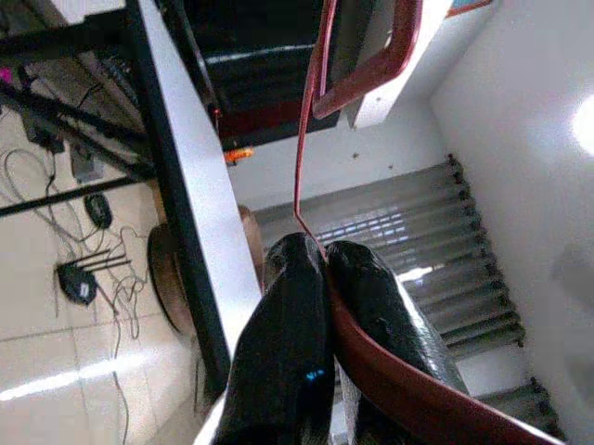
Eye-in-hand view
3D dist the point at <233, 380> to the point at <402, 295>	33 mm
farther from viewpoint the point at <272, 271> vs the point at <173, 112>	the point at <173, 112>
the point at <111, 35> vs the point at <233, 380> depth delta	453 mm
